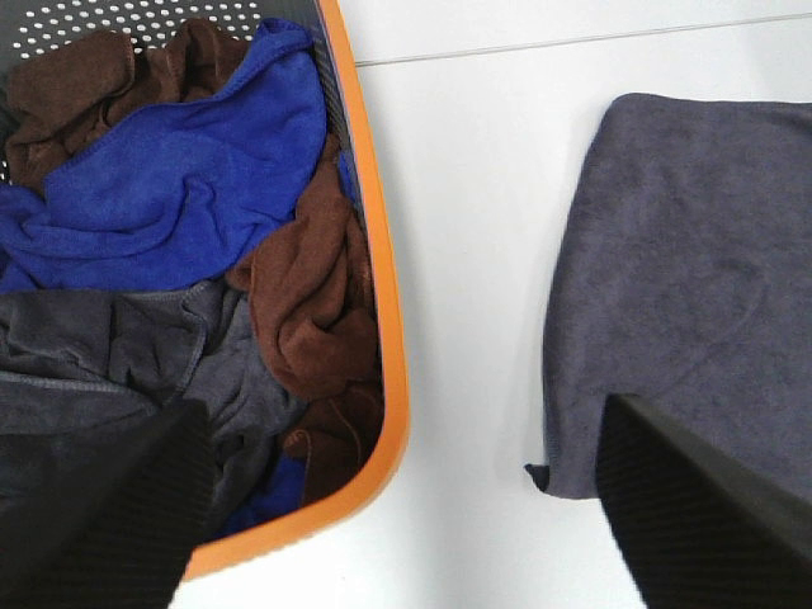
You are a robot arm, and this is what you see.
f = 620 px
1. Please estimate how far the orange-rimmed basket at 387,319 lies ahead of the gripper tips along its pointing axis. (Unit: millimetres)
That'd be 143 millimetres.
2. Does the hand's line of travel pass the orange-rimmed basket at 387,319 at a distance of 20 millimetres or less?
no
